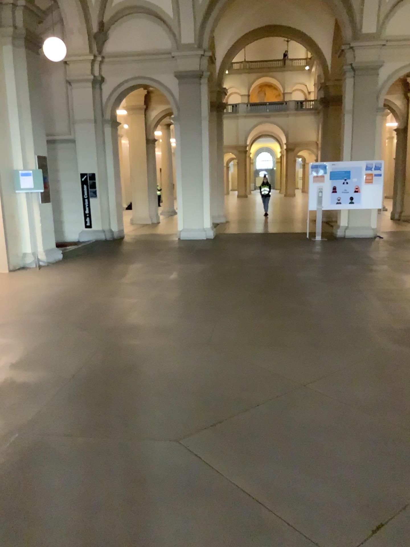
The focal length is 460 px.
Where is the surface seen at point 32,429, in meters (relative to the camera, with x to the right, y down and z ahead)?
(-1.08, 1.02, 2.88)

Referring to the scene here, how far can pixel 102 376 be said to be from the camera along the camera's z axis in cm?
365

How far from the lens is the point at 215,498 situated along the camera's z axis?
223 centimetres

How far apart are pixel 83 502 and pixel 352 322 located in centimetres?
344

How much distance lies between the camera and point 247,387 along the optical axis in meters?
3.43

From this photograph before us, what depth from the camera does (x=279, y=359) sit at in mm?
3941

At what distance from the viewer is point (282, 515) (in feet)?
6.91

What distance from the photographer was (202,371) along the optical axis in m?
3.71

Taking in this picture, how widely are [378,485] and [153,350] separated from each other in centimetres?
233

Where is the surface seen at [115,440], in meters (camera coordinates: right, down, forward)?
(-0.53, 1.03, 2.74)

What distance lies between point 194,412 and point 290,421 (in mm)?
632

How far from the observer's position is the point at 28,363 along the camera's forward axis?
3.93 m

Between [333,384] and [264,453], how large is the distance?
1075mm

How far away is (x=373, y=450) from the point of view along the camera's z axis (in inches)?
102

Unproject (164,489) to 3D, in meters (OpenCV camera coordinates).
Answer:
(-0.20, 1.12, 2.30)

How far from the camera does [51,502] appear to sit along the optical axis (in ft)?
7.29
